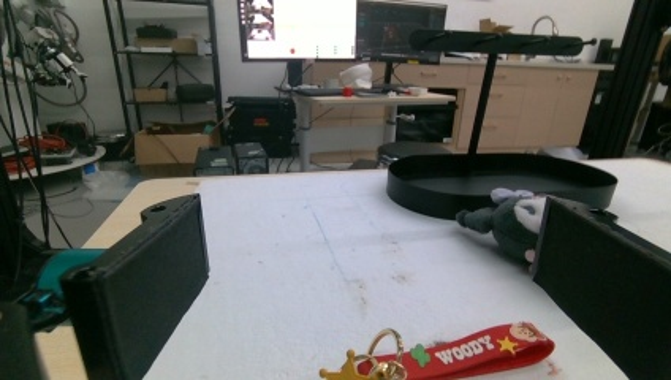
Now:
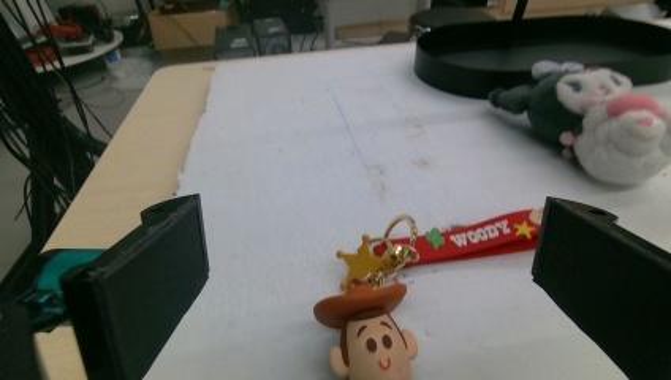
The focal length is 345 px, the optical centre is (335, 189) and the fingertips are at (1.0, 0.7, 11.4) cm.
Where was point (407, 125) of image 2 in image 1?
[384, 242]
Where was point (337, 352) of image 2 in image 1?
out of view
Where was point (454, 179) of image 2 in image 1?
[433, 294]
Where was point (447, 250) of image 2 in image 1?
[433, 368]
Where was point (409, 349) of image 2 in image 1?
out of view
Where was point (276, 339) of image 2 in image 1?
out of view
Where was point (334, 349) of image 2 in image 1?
out of view
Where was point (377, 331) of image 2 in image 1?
out of view
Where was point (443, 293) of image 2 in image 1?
out of view
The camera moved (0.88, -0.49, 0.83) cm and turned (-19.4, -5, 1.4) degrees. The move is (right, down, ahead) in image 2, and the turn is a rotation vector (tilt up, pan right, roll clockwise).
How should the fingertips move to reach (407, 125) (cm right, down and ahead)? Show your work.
In image 1: (384, 242)
Lens distortion: small
With the camera's turn undone = (384, 242) rotated by (19.4, 5, -1.4) degrees = (416, 122)
Parallax in x = 416 - 407 = 9 px, too small to triangulate
Depth by eye: about 30.1 cm
Right of the camera = (x - centre x) * depth / focal length = (407 - 335) * 30.1 / 345 = 6.3 cm
Down from the camera = (y - centre y) * depth / focal length = (125 - 189) * 30.1 / 345 = -5.6 cm
From the fingertips = (right, down, depth) - fingertips = (6.3, -5.6, 30.1) - (1.0, 0.7, 11.4) = (5.3, -6.3, 18.7) cm
Between the fingers? no
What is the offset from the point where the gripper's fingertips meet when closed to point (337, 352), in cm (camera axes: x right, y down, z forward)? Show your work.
In image 1: out of view, so can't triangulate
Depth by eye: about 13.4 cm
Right of the camera = (x - centre x) * depth / focal length = (337 - 335) * 13.4 / 345 = 0.1 cm
Down from the camera = (y - centre y) * depth / focal length = (352 - 189) * 13.4 / 345 = 6.3 cm
From the fingertips = (right, down, depth) - fingertips = (0.1, 6.3, 13.4) - (1.0, 0.7, 11.4) = (-0.9, 5.6, 2.0) cm
Between the fingers? no
